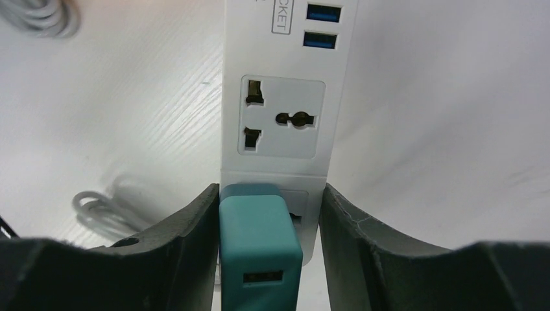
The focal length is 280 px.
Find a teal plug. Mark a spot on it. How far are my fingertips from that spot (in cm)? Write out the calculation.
Where the fingertips would meet: pixel (270, 188), depth ≈ 15.0 cm
Teal plug: pixel (260, 249), depth ≈ 9.2 cm
Ahead = object depth − fingertip depth = 9.2 − 15.0 = -5.8 cm
Right of the fingertips ≈ -0.3 cm
Down from the fingertips ≈ 1.4 cm
Straight-line distance = √(ahead² + right² + down²) = √((-5.8)² + (-0.3)² + 1.4²) = 6.0 cm
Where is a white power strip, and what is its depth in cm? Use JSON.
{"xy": [287, 35], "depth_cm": 10.6}
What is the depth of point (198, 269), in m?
0.097
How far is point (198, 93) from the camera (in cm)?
26.9
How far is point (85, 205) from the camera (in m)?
0.310
